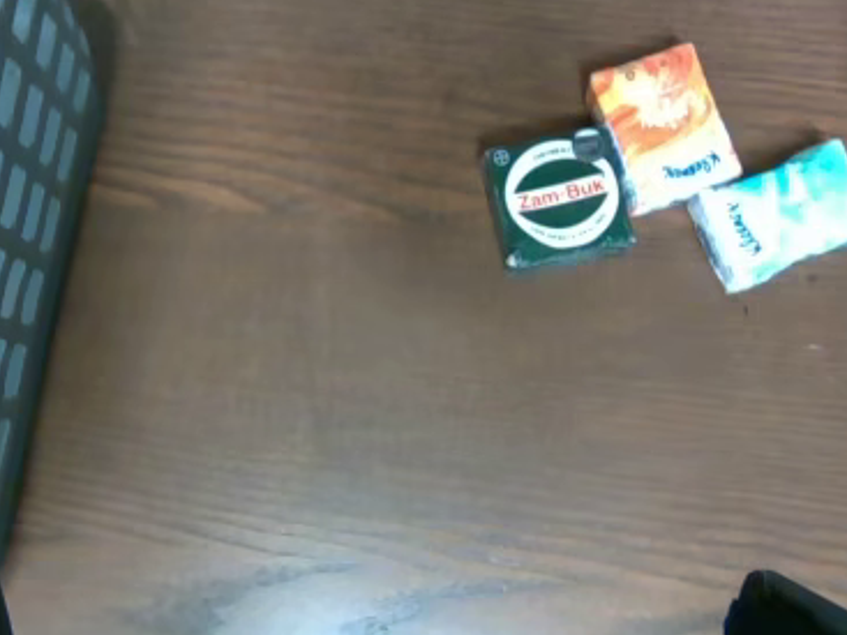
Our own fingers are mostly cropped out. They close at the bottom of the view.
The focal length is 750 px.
The end effector reaches the orange packet at (649, 93) with its fingertips after moving 14.3 cm right, 2.3 cm up and 32.0 cm forward.
The distance between the lens and the teal packet at (795, 211) is 35.4 cm.
Relative to my fingers, the teal packet at (795, 211) is on my right.
